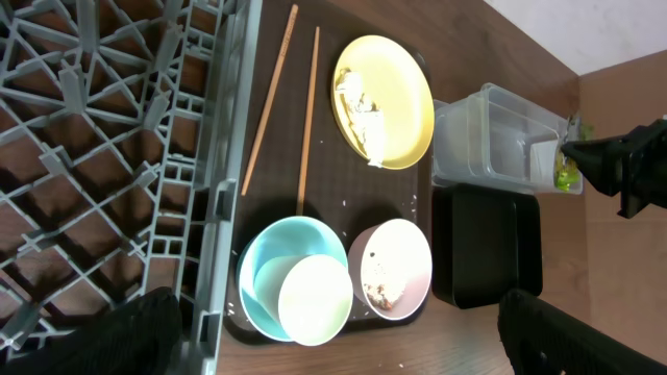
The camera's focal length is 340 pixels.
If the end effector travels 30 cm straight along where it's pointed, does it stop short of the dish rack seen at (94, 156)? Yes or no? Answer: No
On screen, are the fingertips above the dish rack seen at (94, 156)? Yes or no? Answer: No
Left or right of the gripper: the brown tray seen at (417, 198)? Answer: Right
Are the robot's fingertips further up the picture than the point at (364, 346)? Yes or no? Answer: Yes
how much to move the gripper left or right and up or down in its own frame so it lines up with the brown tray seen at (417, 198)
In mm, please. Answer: 121 mm to the right and 164 mm down
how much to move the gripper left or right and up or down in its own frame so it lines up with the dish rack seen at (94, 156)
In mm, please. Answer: 202 mm to the left and 27 mm down
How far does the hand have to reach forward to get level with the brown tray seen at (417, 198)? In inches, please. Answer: ~14.8 in
